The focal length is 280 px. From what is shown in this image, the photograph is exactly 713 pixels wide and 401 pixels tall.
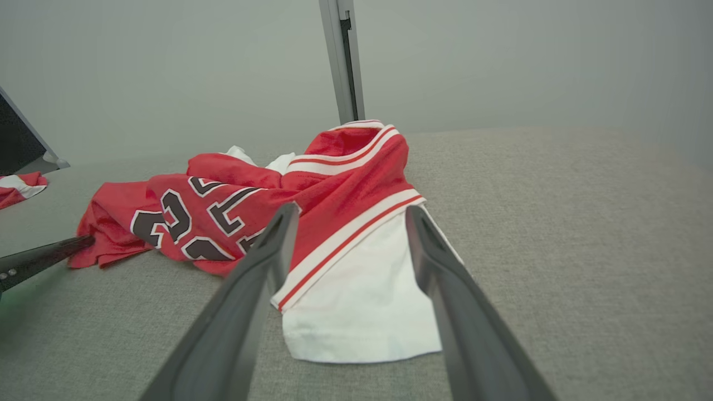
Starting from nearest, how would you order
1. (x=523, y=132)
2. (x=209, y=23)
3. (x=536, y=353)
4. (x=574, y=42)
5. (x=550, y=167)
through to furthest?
1. (x=536, y=353)
2. (x=550, y=167)
3. (x=523, y=132)
4. (x=574, y=42)
5. (x=209, y=23)

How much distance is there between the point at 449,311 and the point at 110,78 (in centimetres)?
97.2

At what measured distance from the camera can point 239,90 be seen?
0.668 m

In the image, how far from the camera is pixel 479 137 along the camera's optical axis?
0.363 m

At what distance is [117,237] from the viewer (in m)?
0.245

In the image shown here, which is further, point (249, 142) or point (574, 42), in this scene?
point (249, 142)

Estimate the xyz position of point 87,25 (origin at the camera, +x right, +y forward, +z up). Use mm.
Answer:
(-641, 608, 411)

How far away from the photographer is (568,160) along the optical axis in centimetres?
28.9

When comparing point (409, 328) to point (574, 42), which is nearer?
point (409, 328)

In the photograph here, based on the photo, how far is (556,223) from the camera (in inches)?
8.67

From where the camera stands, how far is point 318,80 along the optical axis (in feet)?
2.076

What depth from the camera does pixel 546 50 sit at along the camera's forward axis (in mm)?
532

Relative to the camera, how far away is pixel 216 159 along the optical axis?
9.55 inches

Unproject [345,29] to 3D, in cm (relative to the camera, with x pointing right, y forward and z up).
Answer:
(-2.0, 57.5, 35.7)

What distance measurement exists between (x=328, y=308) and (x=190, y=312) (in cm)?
10.7

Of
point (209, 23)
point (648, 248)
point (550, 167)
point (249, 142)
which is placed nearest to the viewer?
point (648, 248)

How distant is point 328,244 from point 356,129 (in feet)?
0.353

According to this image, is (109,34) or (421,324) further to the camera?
(109,34)

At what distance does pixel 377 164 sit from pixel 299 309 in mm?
130

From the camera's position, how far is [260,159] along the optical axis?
1.257ft

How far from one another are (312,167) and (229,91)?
0.578 m

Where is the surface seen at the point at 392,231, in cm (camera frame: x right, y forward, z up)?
(3.1, 22.2, -2.8)

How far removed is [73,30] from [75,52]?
2.26 inches
